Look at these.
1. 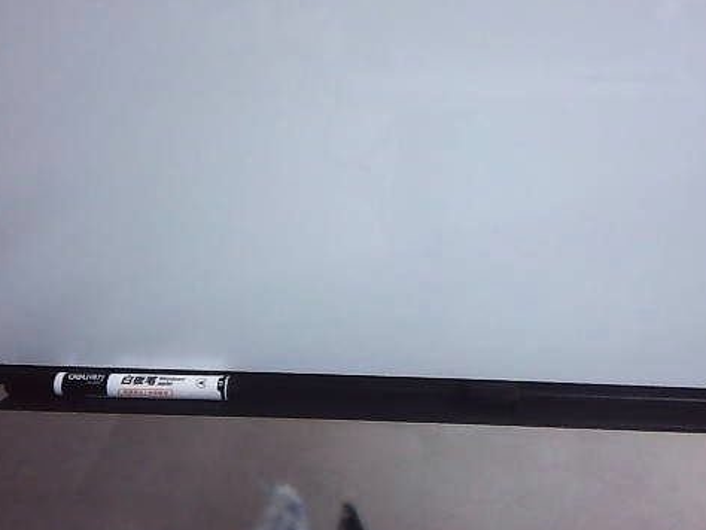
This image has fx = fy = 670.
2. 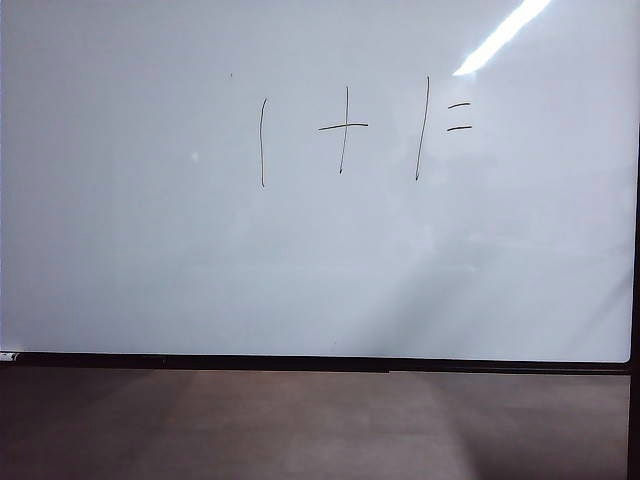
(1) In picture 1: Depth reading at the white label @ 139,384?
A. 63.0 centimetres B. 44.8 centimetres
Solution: B. 44.8 centimetres
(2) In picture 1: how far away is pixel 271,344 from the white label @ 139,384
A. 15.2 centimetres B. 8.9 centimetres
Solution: B. 8.9 centimetres
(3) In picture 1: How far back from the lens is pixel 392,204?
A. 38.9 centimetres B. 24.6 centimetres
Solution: A. 38.9 centimetres
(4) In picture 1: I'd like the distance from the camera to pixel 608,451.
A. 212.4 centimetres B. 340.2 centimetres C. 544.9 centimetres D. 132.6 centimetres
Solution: D. 132.6 centimetres
